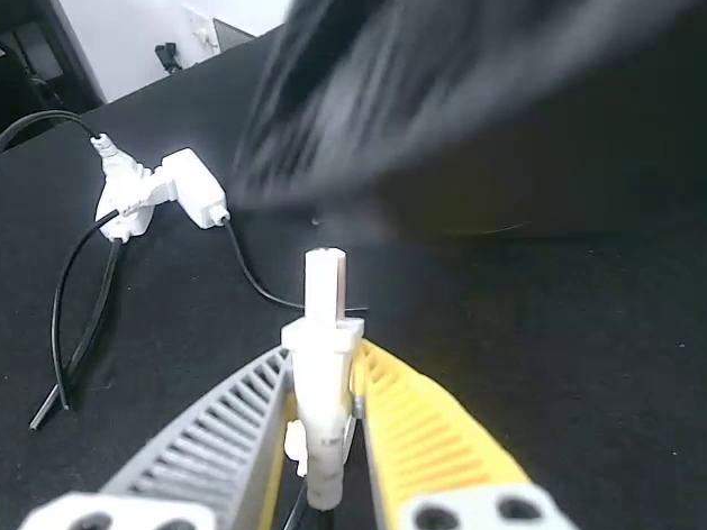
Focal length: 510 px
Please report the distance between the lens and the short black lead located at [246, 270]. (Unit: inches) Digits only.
12.3
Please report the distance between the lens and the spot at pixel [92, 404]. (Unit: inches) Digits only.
10.4
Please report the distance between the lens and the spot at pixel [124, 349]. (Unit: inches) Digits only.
11.3
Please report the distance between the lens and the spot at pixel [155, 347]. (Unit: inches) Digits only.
11.2
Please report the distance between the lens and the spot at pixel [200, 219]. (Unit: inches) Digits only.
13.1
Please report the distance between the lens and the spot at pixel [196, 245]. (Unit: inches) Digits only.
13.2
